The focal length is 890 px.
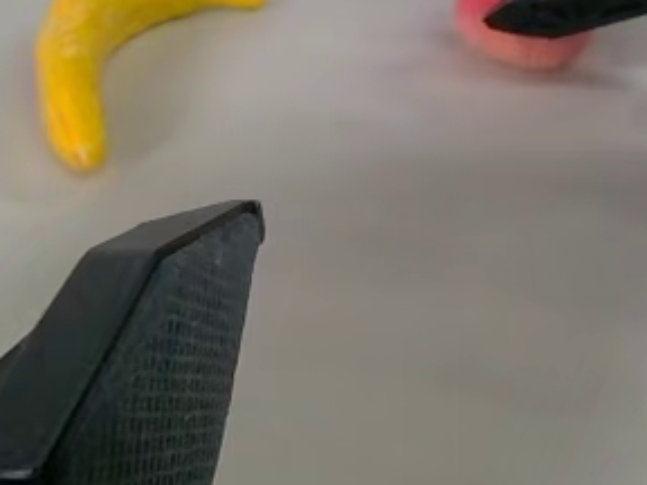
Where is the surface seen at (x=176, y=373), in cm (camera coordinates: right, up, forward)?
(-1.2, -1.1, 8.2)

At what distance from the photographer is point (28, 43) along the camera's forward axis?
1.388ft

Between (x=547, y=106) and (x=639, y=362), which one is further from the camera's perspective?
(x=547, y=106)

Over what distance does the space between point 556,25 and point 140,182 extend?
0.587ft

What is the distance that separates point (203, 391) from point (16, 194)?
0.269m

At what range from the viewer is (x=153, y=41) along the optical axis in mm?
421

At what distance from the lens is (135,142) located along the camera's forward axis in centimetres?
36.1

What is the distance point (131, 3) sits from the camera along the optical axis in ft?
1.348

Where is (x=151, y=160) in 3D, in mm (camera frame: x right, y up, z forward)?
(-64, 32, 351)

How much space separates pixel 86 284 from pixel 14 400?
0.013 metres

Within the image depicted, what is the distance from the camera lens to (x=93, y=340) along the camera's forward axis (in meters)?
0.072

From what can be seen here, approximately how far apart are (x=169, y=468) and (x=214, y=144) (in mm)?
285

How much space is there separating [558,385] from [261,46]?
23.0 cm

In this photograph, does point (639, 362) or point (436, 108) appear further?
point (436, 108)

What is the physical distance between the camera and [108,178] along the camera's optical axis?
34.3 cm

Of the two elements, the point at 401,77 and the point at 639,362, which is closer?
the point at 639,362

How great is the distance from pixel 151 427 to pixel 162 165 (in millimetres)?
279

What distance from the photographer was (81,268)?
0.082m

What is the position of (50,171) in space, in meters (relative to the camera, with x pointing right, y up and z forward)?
(-0.099, 0.027, 0.347)

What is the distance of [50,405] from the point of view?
67 millimetres

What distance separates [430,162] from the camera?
34.3 centimetres
